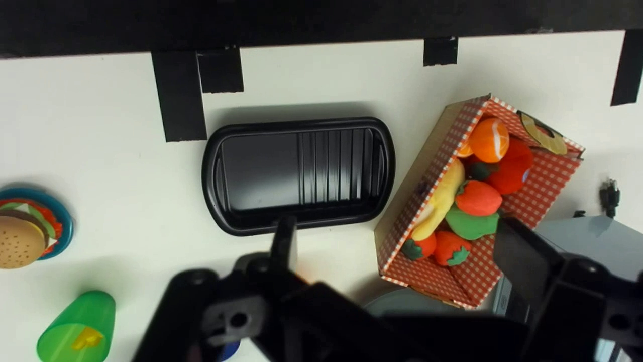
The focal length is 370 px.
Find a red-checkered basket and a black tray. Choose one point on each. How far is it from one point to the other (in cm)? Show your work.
Red-checkered basket: pixel (548, 183), depth ≈ 50.8 cm
Black tray: pixel (296, 171), depth ≈ 51.2 cm
Difference in the image plane ≈ 34.7 cm
Depth difference = 51.2 - 50.8 = 0.4 cm
Total distance = √(difference in the image plane² + depth difference²) = √(34.7² + 0.4²) = 34.7 cm
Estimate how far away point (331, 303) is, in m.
0.09
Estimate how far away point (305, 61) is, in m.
0.46
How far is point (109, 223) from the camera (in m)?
0.48
